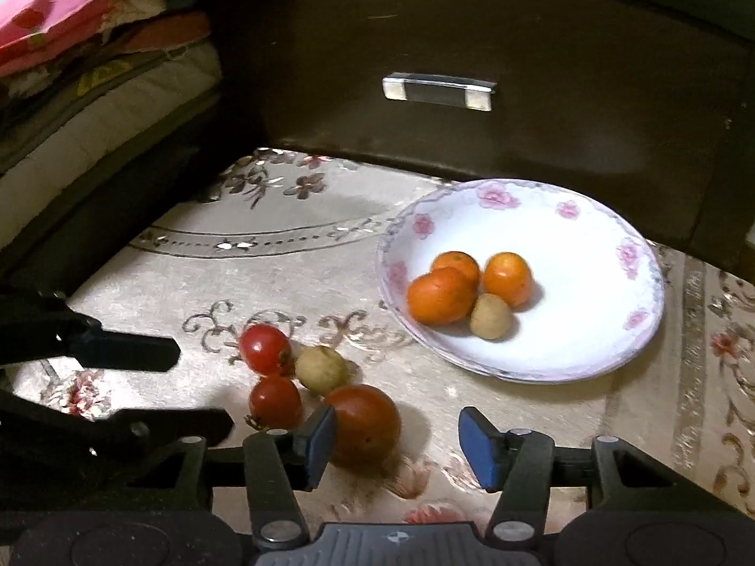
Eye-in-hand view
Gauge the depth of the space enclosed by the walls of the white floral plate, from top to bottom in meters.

0.03

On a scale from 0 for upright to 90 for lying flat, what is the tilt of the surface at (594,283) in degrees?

76

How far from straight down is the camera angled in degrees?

45

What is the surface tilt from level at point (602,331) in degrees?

29

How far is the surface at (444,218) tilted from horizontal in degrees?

41

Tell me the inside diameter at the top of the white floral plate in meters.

0.17

